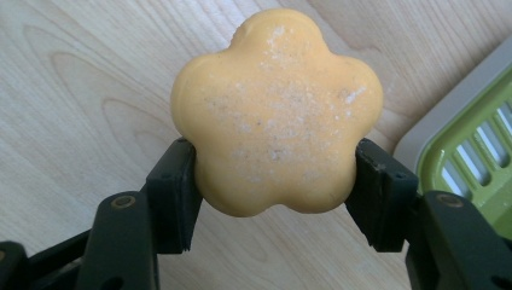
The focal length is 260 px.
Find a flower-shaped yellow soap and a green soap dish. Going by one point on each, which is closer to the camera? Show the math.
Flower-shaped yellow soap: at (275, 104), depth ≈ 7.0 cm
Green soap dish: at (475, 122), depth ≈ 13.6 cm
Depths: 7.0 < 13.6
Closer: flower-shaped yellow soap
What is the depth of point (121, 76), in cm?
12.9
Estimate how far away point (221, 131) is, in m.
0.070
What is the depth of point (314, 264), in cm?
16.4
